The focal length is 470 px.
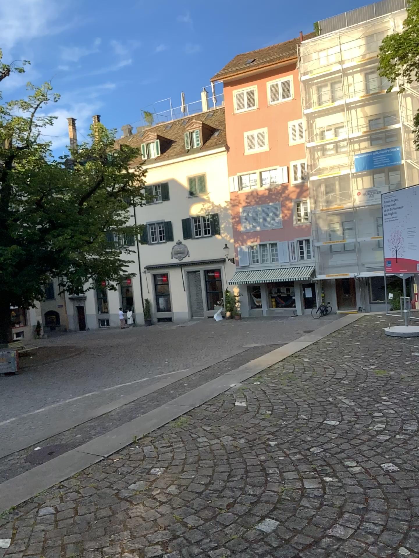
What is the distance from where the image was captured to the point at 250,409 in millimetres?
4086

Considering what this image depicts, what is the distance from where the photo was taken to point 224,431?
11.8 ft

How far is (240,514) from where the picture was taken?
7.89 ft

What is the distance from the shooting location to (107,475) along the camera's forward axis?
2.97 m

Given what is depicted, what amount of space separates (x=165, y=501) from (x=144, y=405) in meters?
2.04

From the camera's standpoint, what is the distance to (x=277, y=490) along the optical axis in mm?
2609

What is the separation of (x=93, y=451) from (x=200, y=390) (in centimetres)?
170

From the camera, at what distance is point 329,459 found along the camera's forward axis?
2947 mm

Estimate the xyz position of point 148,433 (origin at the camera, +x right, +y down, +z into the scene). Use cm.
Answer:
(-47, 127, 368)

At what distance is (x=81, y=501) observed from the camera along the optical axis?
105 inches

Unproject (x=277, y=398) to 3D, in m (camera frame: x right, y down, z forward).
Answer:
(0.64, 1.18, 4.38)

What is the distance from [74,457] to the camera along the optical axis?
3242 millimetres

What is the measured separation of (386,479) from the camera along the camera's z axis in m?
2.66

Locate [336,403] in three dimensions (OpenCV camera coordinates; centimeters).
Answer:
(112, 115, 410)
